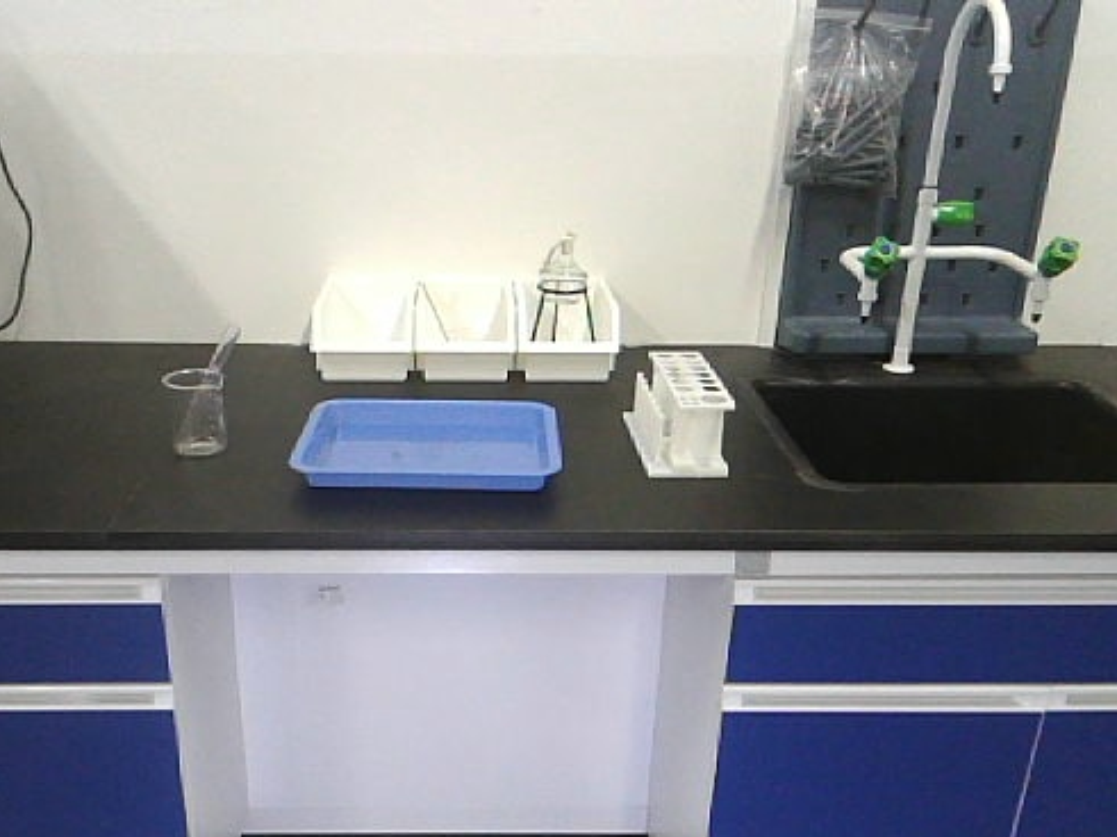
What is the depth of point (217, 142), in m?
1.787
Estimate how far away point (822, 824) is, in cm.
146.2
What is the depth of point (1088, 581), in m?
1.303
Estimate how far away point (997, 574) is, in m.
1.317
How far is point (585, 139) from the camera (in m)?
1.789
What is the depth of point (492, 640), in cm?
173.6
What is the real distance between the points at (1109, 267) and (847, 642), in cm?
96.3
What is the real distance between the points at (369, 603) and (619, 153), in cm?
81.9
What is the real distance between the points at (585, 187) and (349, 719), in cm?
93.7
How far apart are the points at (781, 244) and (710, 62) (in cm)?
30.5
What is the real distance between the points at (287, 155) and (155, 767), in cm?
98.8
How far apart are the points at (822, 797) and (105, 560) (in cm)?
94.0
